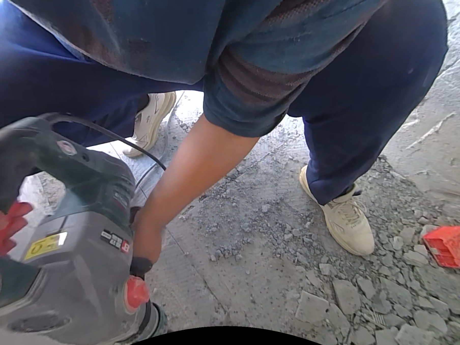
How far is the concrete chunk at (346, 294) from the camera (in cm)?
51.3
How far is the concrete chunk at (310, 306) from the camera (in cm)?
49.3
